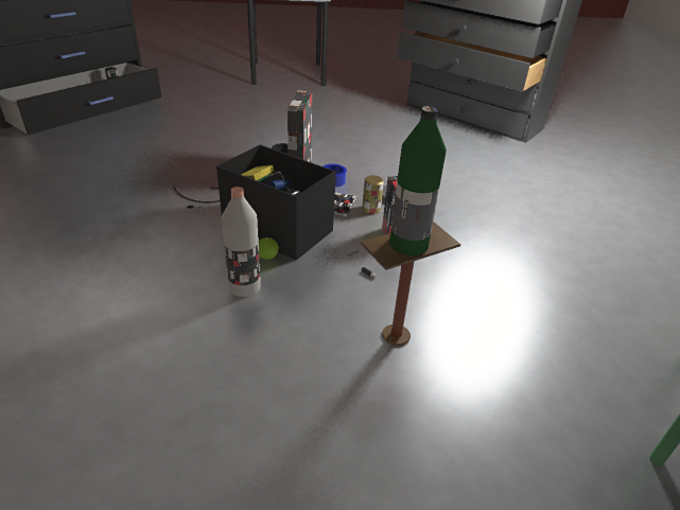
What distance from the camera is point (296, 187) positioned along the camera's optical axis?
1.68 m

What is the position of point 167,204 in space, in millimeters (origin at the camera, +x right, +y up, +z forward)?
(-595, 176, 1770)

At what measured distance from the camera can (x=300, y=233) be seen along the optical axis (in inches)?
59.66

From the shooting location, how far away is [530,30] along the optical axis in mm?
1963

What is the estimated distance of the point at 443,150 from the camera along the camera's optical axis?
0.98 meters

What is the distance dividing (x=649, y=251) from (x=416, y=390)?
104.4cm

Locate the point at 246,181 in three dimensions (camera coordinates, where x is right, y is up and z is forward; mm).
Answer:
(-274, 215, 1503)

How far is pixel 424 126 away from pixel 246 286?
26.93 inches

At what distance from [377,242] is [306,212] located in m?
0.41

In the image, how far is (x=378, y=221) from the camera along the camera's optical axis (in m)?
1.75

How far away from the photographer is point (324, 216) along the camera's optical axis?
1601mm

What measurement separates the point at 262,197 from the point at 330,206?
0.23 metres

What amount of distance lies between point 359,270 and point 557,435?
68.4 centimetres

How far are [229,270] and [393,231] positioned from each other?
19.66 inches

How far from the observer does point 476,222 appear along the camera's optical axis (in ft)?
5.83

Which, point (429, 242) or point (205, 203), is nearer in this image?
point (429, 242)

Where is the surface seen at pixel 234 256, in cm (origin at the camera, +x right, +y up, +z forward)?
(-27.2, -0.2, 132.9)

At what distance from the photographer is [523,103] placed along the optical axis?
89.09 inches

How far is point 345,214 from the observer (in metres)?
1.76
